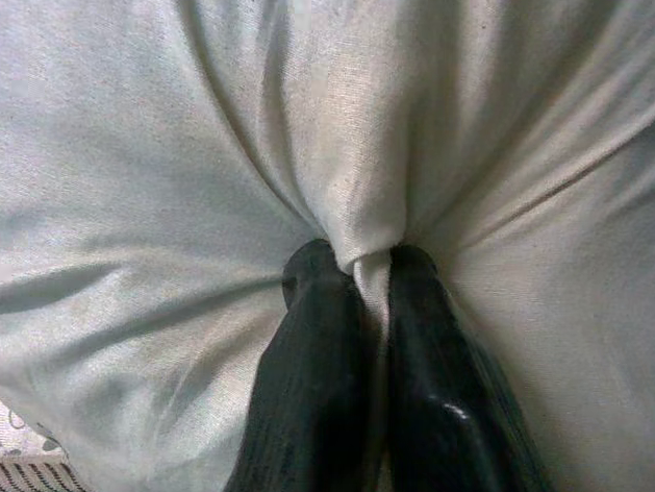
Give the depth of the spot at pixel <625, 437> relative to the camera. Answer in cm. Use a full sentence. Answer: The camera is separated from the spot at pixel <625, 437> by 9.3cm.
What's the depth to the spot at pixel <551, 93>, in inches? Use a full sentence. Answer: The estimated depth of the spot at pixel <551, 93> from the camera is 3.4in.
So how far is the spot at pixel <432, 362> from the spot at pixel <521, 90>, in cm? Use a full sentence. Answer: The real-world distance between the spot at pixel <432, 362> and the spot at pixel <521, 90> is approximately 5.7cm.
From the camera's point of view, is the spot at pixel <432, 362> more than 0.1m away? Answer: Nope
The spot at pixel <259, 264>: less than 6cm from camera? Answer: Nope
